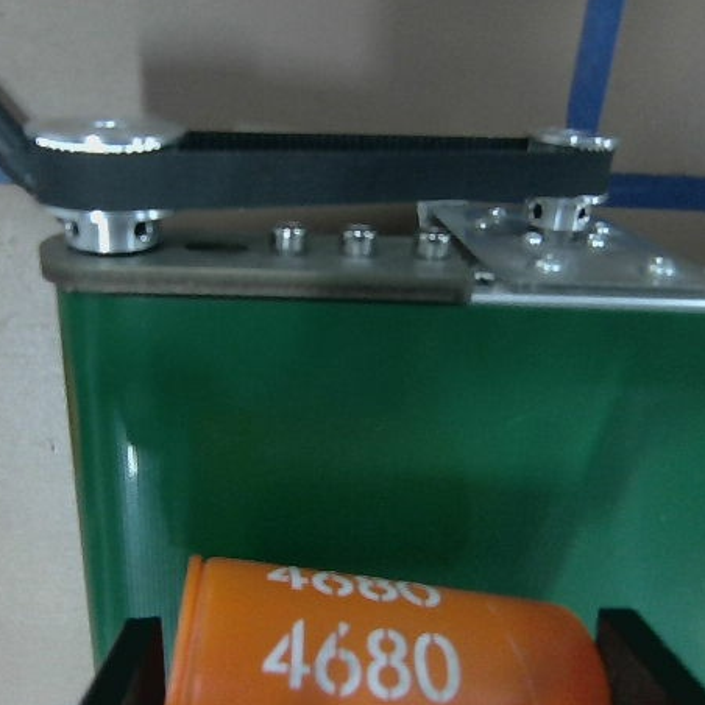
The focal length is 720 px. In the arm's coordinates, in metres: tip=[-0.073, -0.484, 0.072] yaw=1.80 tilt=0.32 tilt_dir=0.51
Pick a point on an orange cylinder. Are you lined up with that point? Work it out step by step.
Orange cylinder: pixel (384, 666)
Where the gripper would land: (365, 593)
Gap right in the picture ≈ -0.003 m
Gap up in the picture ≈ 0.018 m, after correcting for the viewing angle (in raw pixels, the point is below the landing spot)
Picture right, in the arm's axes = (cos(yaw), sin(yaw)) = (cos(1.80), sin(1.80)) = (-0.227, 0.974)
Picture up, in the arm's axes = (-sin(yaw), cos(yaw)) = (-0.974, -0.227)
Move = gap right * picture right + gap up * picture up = -0.003 * (-0.227, 0.974) + 0.018 * (-0.974, -0.227) = (-0.017, -0.007) m
New position = tip + move = (-0.073, -0.484) + (-0.017, -0.007) = (-0.090, -0.491) m
Length of the move = sqrt((-0.017)^2 + (-0.007)^2) = 0.018 m
Lined up (within 0.02 m)? 0.018 < 0.02, so yes
